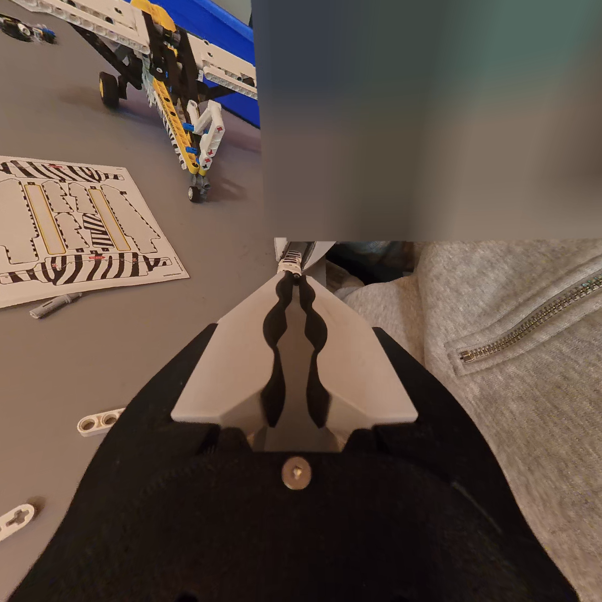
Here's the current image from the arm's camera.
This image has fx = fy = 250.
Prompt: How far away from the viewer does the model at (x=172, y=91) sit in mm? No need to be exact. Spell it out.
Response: two hundred thirty-one millimetres

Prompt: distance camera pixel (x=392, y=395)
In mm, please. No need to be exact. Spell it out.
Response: seventy millimetres

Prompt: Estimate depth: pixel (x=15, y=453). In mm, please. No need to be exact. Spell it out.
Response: one hundred five millimetres

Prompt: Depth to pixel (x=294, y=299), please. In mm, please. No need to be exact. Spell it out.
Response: two hundred thirty-nine millimetres

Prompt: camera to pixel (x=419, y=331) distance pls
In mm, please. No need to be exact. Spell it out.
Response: two hundred twenty-one millimetres

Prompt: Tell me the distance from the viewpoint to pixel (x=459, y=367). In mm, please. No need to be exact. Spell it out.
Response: one hundred sixty-six millimetres

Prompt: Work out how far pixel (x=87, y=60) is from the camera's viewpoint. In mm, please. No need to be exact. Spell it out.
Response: three hundred thirty-seven millimetres

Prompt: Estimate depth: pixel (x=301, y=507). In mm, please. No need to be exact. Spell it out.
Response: forty-six millimetres

